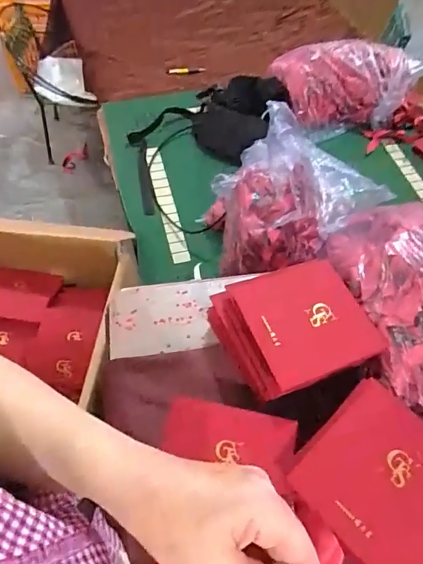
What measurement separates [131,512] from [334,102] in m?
1.264

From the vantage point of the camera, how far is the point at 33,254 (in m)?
0.935

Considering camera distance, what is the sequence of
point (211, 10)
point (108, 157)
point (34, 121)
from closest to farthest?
point (108, 157)
point (211, 10)
point (34, 121)

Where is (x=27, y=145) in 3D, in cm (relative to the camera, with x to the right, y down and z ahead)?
(-84.9, -62.8, 214.3)

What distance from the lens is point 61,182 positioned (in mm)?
1872

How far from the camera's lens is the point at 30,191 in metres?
1.838

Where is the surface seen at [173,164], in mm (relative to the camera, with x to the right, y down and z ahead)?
(-106, -333, 1302)

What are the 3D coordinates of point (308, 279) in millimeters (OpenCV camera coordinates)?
(124, -3, 581)

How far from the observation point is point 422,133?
4.217 feet

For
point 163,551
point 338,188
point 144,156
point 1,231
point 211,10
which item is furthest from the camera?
point 211,10

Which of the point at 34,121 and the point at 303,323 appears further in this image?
the point at 34,121

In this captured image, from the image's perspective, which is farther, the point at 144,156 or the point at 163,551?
the point at 144,156

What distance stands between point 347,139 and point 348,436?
40.09 inches

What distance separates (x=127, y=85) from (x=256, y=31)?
0.537m

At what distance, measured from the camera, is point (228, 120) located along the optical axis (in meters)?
1.247

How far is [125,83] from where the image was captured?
1.508 metres

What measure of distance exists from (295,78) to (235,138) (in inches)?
9.89

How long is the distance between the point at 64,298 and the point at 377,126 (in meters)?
0.979

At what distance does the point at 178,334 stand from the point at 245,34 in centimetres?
141.1

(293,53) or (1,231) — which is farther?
(293,53)

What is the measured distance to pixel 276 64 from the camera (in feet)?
4.323

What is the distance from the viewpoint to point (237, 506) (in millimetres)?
248

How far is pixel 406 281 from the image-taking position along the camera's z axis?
1.825 feet
